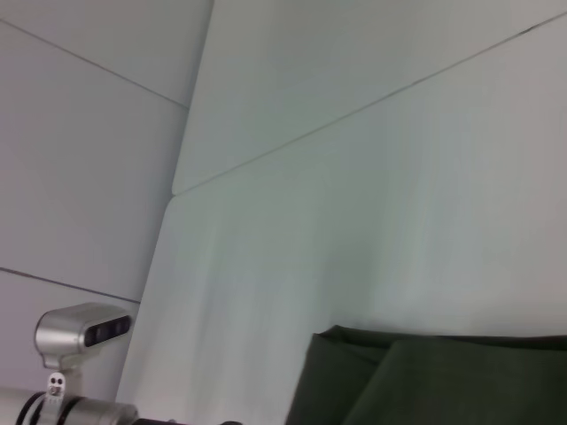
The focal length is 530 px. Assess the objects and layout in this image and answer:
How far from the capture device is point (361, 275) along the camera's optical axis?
488mm

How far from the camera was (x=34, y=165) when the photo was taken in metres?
0.92

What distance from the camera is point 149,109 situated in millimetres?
1056

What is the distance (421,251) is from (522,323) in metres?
0.11

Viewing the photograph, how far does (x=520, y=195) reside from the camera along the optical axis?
14.90 inches

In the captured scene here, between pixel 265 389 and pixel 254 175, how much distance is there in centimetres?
29.5

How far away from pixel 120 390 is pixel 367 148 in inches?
25.71

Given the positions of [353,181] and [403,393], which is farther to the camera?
[353,181]

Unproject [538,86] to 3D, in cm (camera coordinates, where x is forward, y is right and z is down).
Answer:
(39.7, 18.2, -9.3)

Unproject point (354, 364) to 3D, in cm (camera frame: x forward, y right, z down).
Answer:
(44.9, 5.4, 12.5)

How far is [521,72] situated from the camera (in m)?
0.41

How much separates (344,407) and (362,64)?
0.36m

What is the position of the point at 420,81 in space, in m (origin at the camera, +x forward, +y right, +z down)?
(0.507, 0.123, -0.124)

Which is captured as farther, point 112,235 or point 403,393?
point 112,235

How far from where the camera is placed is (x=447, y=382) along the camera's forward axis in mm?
355

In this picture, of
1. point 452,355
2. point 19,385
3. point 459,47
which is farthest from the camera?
point 19,385

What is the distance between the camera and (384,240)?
47.7 cm

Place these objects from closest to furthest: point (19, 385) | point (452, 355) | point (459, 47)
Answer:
point (452, 355) → point (459, 47) → point (19, 385)

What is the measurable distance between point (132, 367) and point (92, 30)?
0.62 m

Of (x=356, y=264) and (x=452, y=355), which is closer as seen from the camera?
(x=452, y=355)

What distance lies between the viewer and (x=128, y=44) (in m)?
1.05

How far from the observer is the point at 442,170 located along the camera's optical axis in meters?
0.45

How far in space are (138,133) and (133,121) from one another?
24 mm
